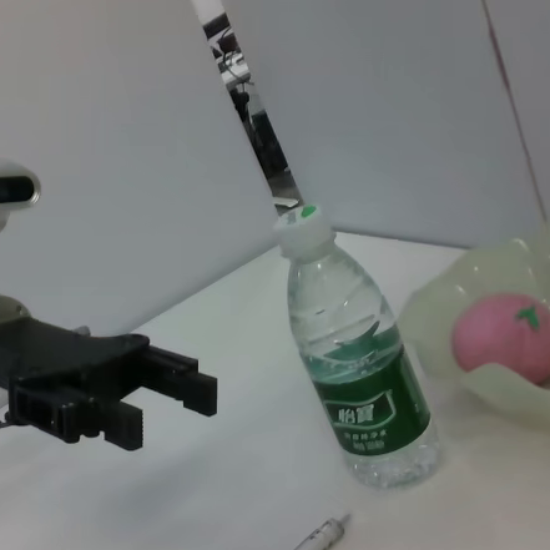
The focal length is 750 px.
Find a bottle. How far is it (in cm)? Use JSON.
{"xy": [354, 362], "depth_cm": 43.7}
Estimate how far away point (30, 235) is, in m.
0.878
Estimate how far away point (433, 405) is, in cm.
53.4
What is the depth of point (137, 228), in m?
0.930
